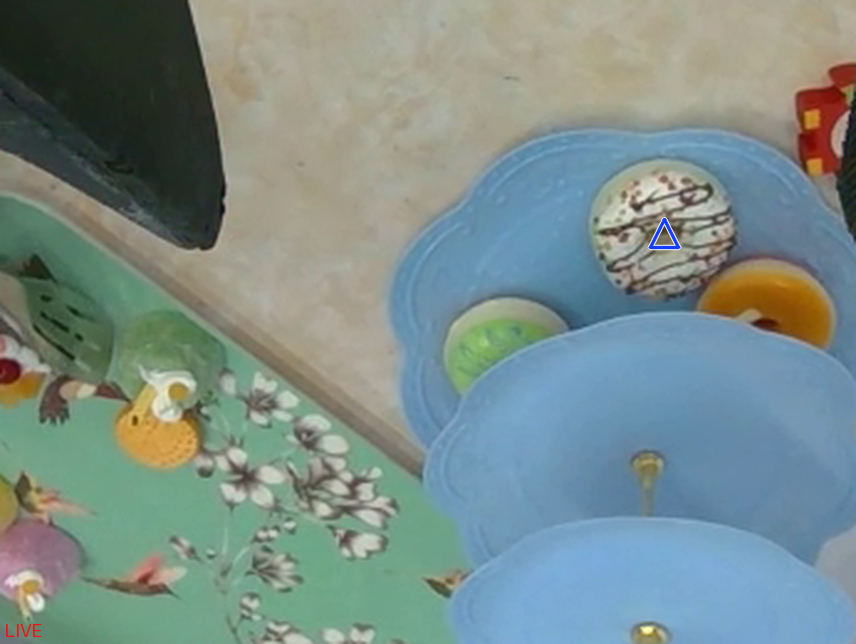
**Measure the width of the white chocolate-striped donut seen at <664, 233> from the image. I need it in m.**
I'd put it at 0.066m.

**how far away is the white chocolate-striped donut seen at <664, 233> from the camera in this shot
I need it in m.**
Maybe 0.506m.

